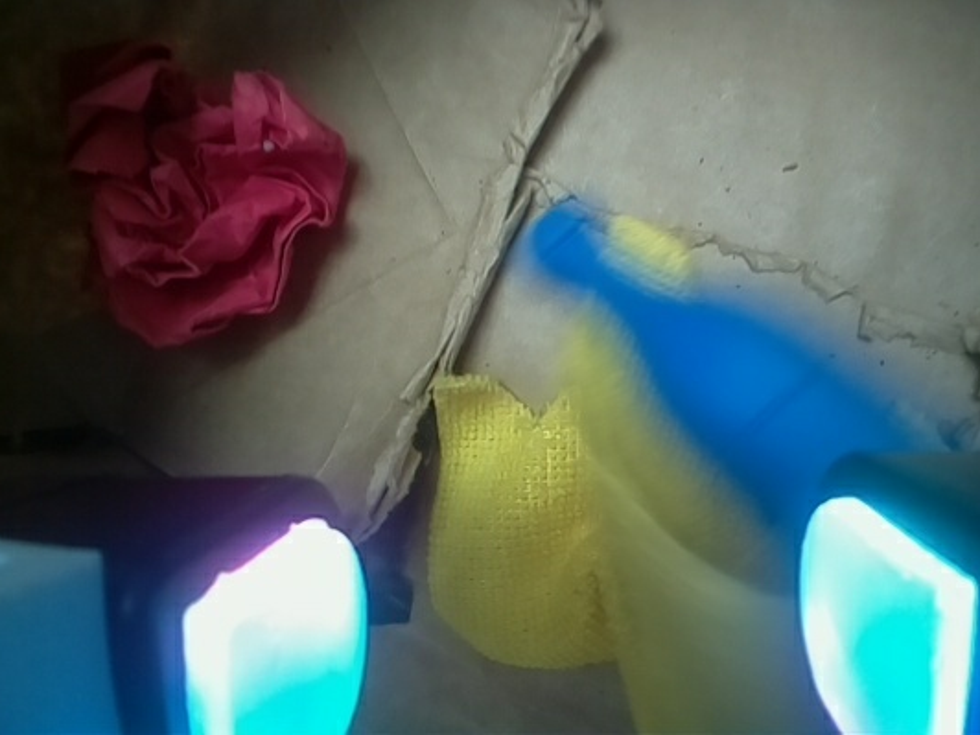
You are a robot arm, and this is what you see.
Input: Before I do anything, I need to know how wide the red cloth wad is. Report lengths in cm.
Output: ~5.2 cm
Input: Distance of the yellow cloth from the lens in cm?
Output: ~12.1 cm
